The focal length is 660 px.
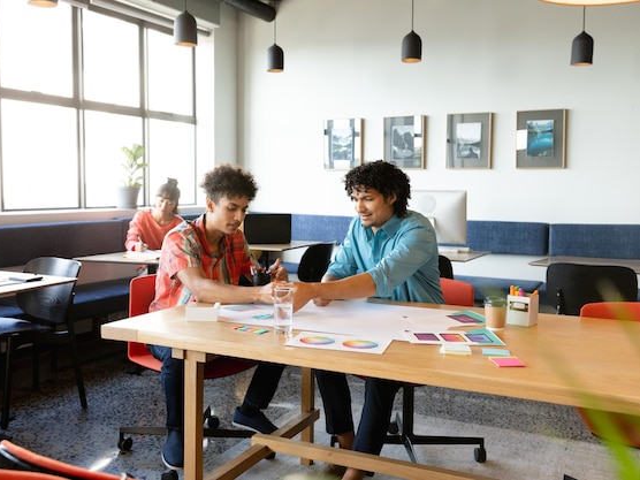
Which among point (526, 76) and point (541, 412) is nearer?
point (541, 412)

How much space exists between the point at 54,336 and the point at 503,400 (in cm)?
258

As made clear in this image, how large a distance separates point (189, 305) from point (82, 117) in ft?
13.7

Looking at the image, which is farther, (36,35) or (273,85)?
(273,85)

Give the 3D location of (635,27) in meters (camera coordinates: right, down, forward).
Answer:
(2.69, -1.81, 5.63)

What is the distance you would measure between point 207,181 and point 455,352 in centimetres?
137

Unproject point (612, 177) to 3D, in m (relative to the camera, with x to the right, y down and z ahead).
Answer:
(2.57, -0.55, 5.81)

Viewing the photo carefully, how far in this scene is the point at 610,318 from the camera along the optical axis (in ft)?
7.94

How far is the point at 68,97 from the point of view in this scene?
225 inches

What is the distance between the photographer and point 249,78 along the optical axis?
24.6 ft

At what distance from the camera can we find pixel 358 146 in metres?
6.87

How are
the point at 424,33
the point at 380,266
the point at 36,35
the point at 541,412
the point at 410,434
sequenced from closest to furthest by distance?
the point at 380,266
the point at 410,434
the point at 541,412
the point at 36,35
the point at 424,33

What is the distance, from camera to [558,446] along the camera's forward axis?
3.15 meters

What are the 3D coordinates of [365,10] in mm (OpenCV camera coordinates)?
(470, -2370, 6802)

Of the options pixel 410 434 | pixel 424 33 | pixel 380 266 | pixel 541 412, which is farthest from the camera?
pixel 424 33

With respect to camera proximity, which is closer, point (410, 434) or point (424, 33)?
point (410, 434)

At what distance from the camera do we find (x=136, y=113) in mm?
6469

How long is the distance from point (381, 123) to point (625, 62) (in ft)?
7.50

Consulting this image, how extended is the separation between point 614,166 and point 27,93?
5029mm

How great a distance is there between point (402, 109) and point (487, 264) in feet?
5.76

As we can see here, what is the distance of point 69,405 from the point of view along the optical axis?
3698 millimetres

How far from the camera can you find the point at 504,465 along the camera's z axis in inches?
115

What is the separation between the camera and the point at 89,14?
589cm
